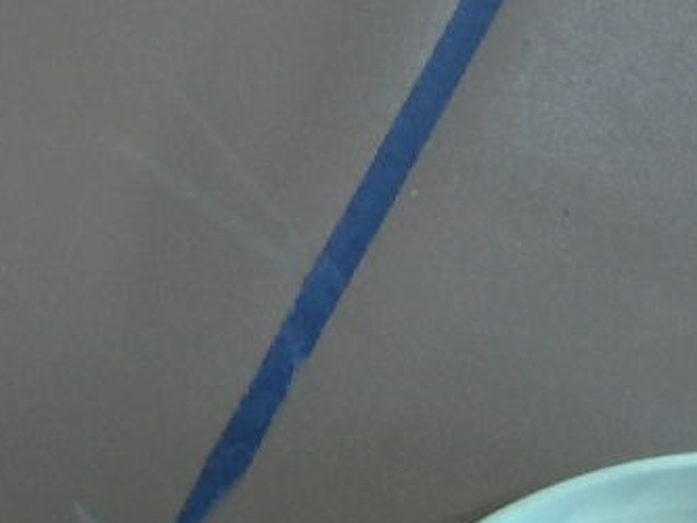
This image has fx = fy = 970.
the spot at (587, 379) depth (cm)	25.2
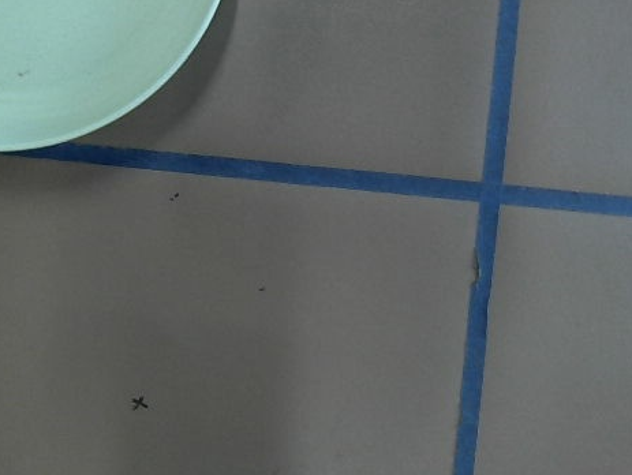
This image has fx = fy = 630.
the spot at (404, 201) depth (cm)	32.1
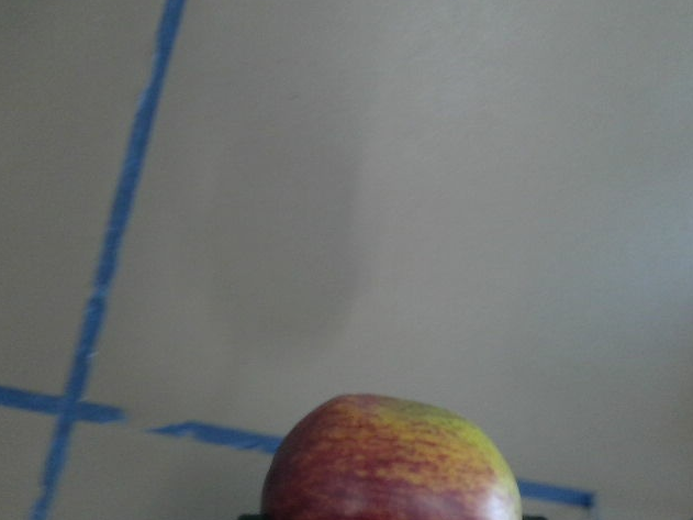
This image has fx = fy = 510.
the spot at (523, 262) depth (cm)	30.5
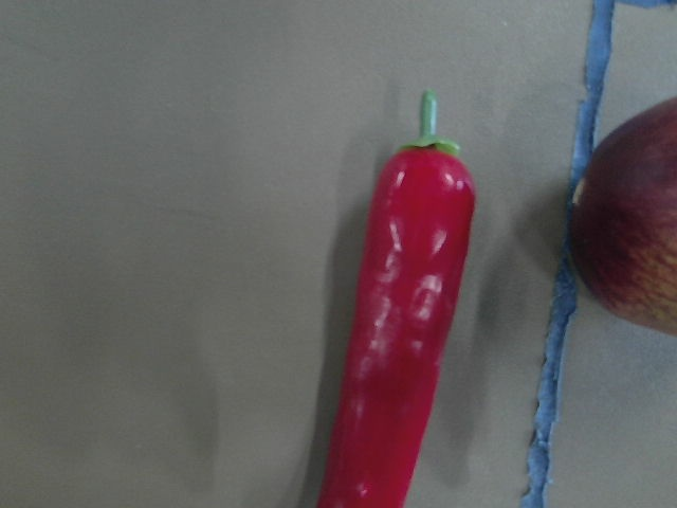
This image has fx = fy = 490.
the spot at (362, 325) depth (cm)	15.6
